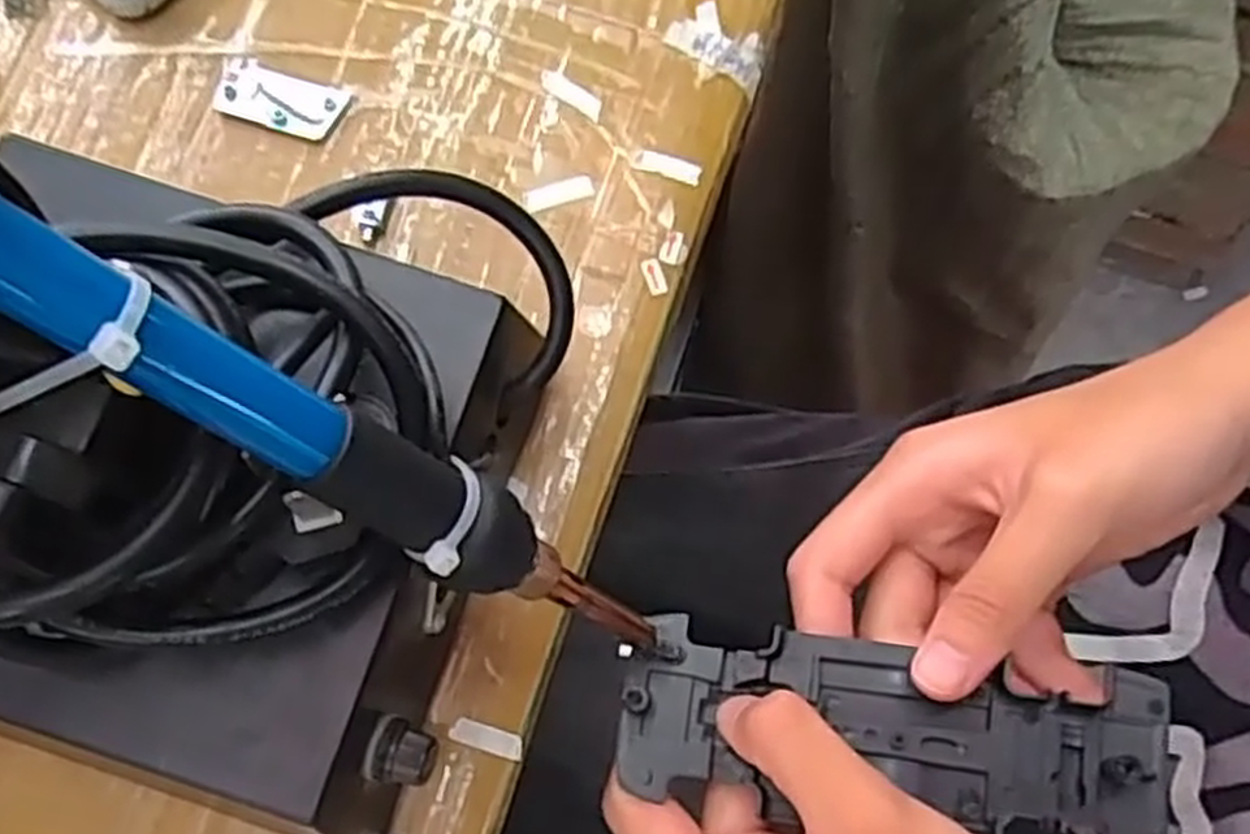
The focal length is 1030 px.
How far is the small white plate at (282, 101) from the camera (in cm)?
29.3
